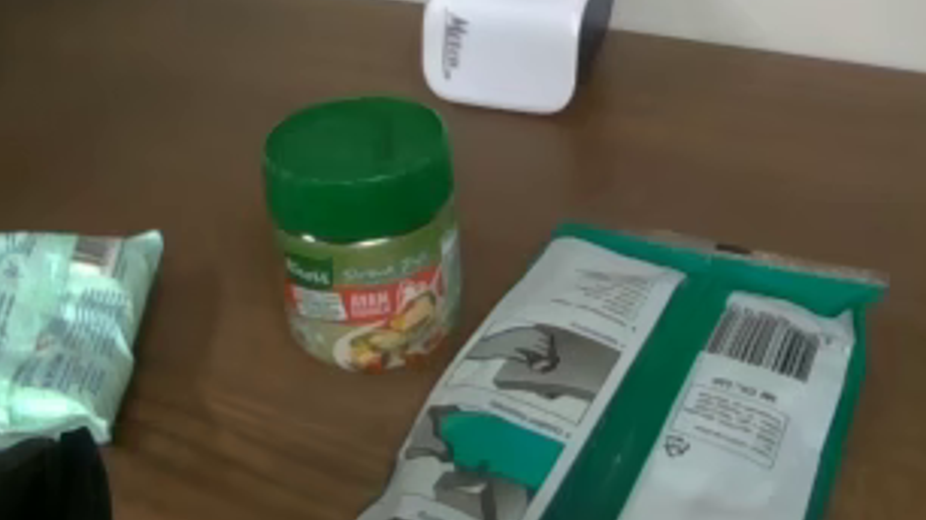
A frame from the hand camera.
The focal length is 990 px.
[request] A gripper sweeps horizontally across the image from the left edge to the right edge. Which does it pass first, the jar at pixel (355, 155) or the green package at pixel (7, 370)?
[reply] the green package
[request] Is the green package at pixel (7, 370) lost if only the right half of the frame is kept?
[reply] yes
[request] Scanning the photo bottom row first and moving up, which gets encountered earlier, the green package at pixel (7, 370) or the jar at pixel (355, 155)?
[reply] the green package
